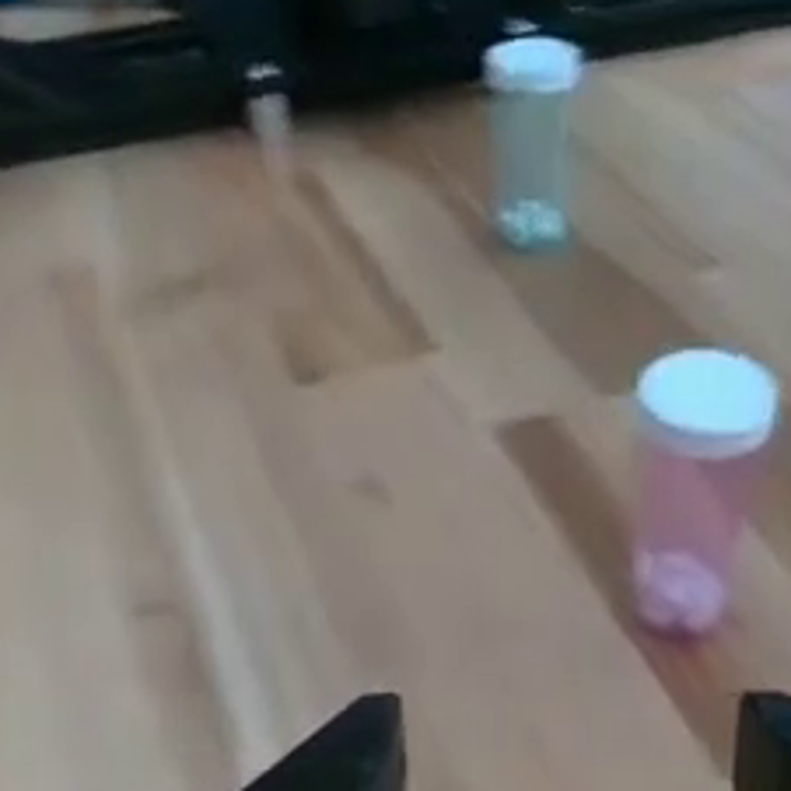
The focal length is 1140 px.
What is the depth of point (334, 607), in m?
0.264
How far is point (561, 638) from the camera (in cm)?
25.5
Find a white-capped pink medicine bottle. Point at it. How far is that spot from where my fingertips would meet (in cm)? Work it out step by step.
Where the fingertips would meet: pixel (590, 734), depth ≈ 10.9 cm
White-capped pink medicine bottle: pixel (705, 386), depth ≈ 22.0 cm
Forward = object depth − fingertip depth = 22.0 − 10.9 = 11.1 cm
Right of the fingertips ≈ 3.3 cm
Down from the fingertips ≈ -4.8 cm
Total distance = √(forward² + right² + down²) = √(11.1² + 3.3² + (-4.8)²) = 12.5 cm
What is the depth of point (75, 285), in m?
0.369
